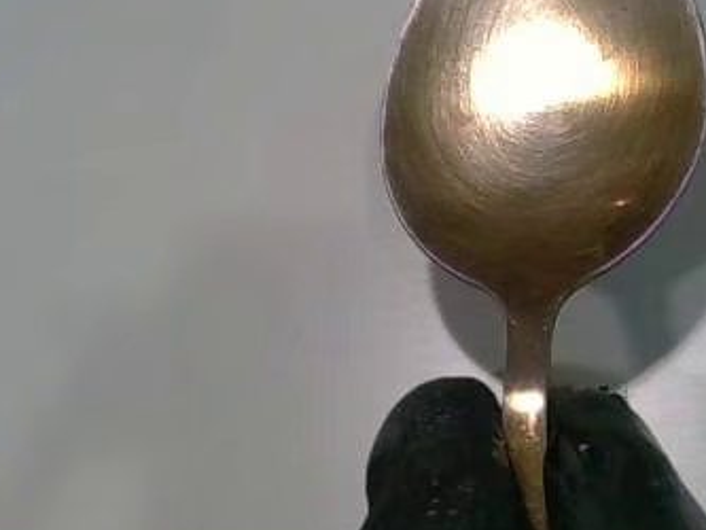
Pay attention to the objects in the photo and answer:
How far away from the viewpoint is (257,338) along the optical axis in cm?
13.8

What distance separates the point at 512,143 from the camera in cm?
10.8

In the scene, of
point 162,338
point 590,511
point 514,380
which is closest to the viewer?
point 590,511

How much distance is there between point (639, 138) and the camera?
103 mm

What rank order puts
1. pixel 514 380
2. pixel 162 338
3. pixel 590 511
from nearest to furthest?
pixel 590 511 < pixel 514 380 < pixel 162 338

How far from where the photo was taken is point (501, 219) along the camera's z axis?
4.19 inches

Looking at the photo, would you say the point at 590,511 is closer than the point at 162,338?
Yes

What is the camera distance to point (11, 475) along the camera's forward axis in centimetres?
14.2

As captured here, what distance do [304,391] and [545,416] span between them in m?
0.047

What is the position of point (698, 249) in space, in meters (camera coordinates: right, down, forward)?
(0.049, -0.002, 0.119)

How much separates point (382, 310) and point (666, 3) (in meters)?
0.058

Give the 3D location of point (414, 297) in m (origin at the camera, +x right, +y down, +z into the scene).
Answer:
(0.009, 0.005, 0.131)

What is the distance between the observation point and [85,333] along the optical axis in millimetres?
149

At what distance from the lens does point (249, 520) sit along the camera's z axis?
0.125m

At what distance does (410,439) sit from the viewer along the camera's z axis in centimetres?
8.3

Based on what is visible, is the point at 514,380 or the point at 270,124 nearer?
the point at 514,380

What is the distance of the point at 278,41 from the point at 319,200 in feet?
0.124

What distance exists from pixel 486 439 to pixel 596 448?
0.011 metres

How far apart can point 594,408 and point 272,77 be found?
0.318 ft

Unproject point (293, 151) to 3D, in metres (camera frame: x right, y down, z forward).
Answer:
(-0.010, -0.019, 0.152)

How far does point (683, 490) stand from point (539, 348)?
33mm

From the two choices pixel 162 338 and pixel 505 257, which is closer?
pixel 505 257

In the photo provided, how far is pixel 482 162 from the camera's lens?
10.9cm
